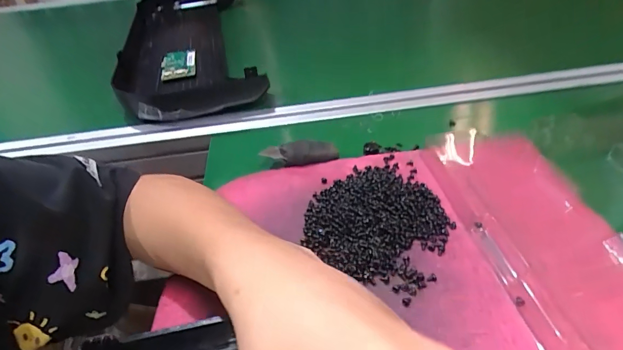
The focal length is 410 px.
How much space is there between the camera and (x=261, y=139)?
45.8 cm

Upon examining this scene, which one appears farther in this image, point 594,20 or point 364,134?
point 594,20

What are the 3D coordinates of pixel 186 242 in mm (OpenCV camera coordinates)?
(-71, 38, 231)

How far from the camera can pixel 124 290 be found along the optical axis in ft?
1.004

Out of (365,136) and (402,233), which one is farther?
(365,136)

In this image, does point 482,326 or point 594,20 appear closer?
point 482,326

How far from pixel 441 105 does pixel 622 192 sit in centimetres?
19.1

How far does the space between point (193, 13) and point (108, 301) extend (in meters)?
0.671

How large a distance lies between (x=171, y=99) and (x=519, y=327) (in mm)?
406

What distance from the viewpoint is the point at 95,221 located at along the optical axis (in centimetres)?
27.7

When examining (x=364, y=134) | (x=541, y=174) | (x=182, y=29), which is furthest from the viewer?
(x=182, y=29)

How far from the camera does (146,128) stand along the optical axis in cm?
48.3

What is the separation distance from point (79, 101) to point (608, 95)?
64.2 centimetres

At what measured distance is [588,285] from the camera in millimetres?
265

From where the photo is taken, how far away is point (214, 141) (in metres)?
0.459

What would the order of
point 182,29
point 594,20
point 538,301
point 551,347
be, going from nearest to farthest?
point 551,347, point 538,301, point 182,29, point 594,20

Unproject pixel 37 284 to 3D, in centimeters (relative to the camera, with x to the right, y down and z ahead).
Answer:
(-17.7, 7.1, 26.2)

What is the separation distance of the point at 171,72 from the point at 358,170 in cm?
34.7

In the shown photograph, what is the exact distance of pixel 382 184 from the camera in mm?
339

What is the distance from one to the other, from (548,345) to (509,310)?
2.8 cm

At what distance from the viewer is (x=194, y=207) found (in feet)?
0.833

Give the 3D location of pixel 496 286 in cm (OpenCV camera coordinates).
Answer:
(12.3, 7.4, 27.0)

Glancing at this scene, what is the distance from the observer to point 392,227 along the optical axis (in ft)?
1.014
